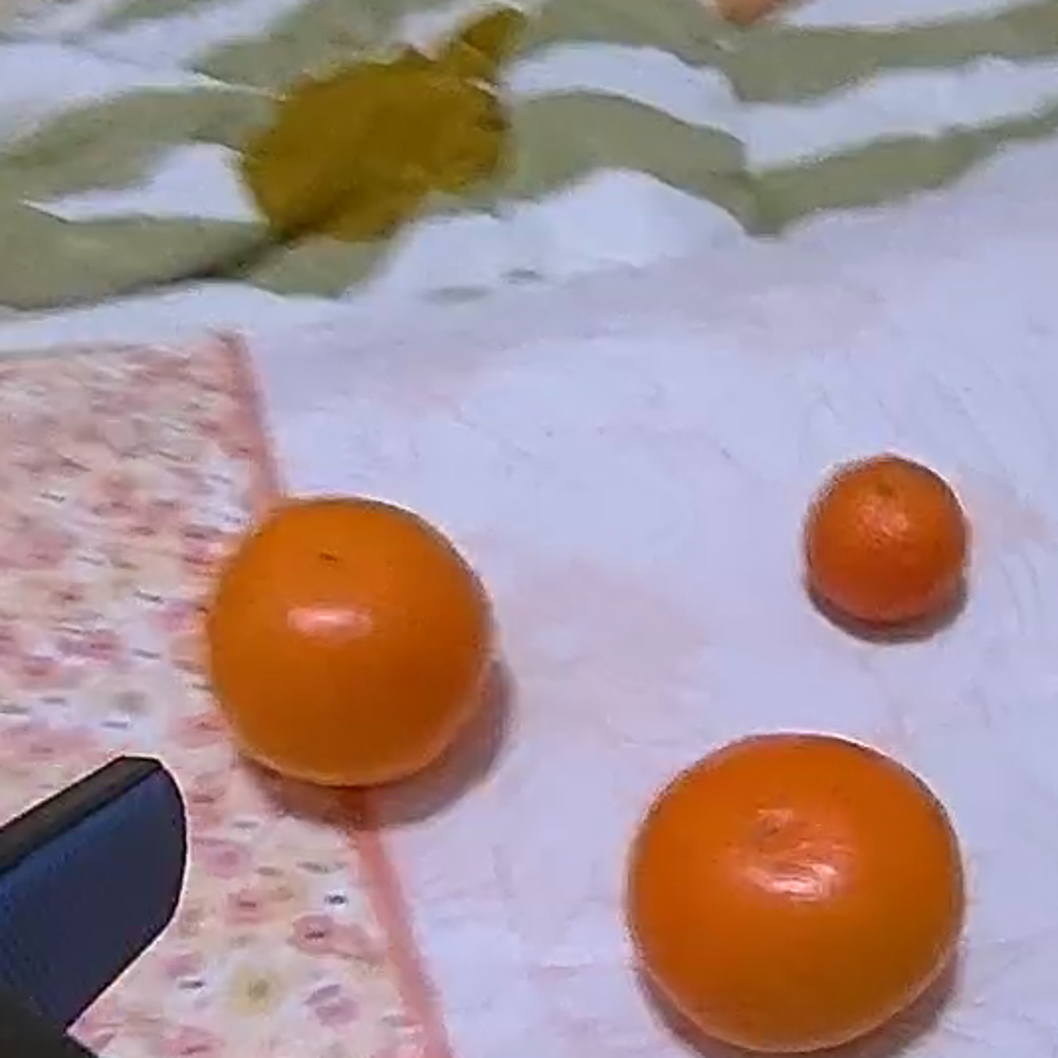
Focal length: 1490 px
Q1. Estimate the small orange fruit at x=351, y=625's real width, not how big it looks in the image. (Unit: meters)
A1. 0.055

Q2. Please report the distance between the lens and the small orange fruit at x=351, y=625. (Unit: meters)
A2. 0.271

